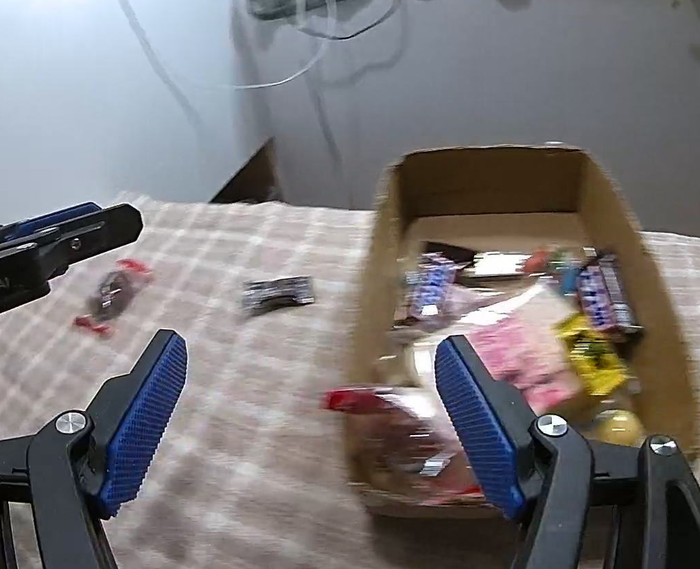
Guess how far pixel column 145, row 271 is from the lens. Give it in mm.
Around 361 millimeters.
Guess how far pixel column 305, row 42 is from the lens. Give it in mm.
Around 650 millimeters.
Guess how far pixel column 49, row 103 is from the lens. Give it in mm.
Around 370 millimeters.
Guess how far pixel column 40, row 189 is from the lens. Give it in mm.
Around 389 millimeters.
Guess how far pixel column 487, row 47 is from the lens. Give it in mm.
Around 555 millimeters.
